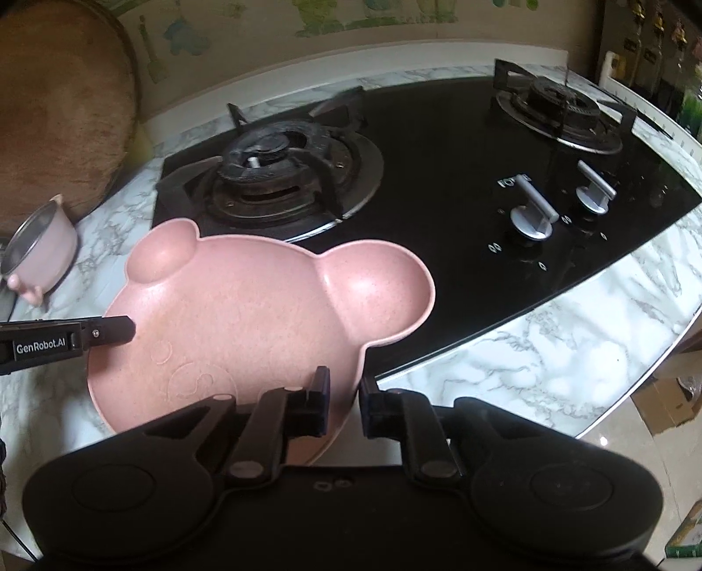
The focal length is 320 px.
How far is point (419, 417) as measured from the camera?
0.263 ft

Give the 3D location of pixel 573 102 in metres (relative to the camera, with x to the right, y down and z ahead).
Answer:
(0.331, -0.284, 0.320)

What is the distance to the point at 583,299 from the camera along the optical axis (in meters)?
0.196

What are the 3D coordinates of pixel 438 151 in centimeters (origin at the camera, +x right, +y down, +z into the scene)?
(10.0, -15.6, 31.1)

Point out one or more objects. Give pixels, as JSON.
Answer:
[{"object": "black glass hob", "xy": [460, 185]}, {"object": "round wooden board", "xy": [57, 119]}]

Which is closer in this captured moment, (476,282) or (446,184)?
(476,282)

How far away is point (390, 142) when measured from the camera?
0.331m

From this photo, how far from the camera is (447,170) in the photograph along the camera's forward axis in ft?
0.952

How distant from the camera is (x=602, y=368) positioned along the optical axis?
16.6 cm

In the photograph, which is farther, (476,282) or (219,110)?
(219,110)

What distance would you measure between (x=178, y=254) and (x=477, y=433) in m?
0.189

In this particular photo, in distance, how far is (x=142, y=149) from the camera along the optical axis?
1.271 ft

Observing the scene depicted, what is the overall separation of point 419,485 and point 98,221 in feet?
1.667

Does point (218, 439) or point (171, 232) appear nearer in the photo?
point (218, 439)

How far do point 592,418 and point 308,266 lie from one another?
198 mm

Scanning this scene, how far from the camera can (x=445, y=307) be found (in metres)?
0.207

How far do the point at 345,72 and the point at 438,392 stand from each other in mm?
534

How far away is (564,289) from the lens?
0.201 metres
